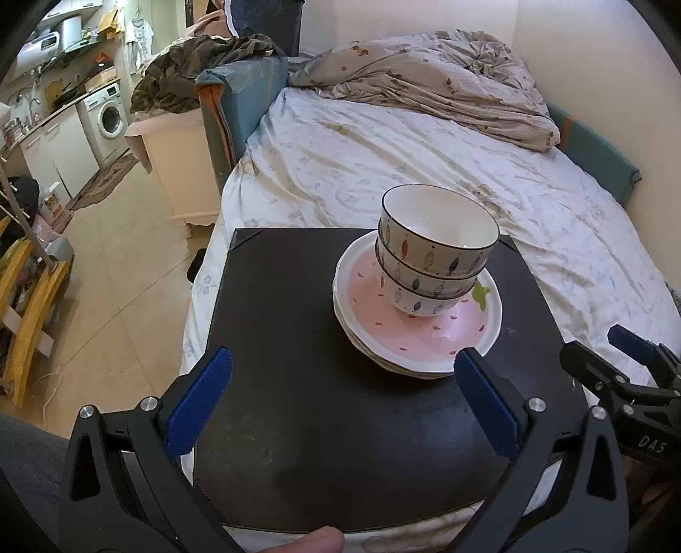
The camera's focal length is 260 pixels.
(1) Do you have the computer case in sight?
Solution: no
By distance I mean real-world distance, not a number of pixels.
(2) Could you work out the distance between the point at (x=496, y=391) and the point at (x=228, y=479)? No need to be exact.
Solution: 10 in
